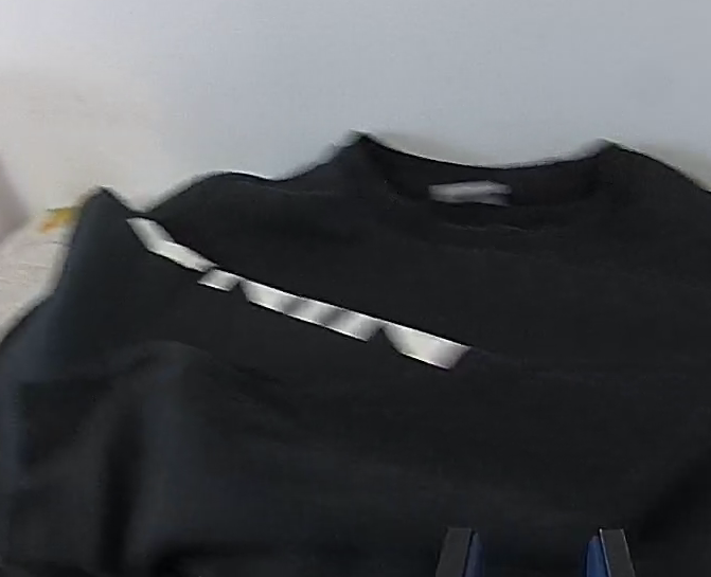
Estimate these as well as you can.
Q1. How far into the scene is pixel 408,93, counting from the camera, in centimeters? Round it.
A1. 41

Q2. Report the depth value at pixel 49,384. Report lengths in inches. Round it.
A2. 12

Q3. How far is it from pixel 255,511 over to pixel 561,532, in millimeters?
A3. 111

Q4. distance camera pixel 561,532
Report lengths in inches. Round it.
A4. 7

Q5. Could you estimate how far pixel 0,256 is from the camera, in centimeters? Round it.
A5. 50

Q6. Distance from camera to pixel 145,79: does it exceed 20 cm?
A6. Yes

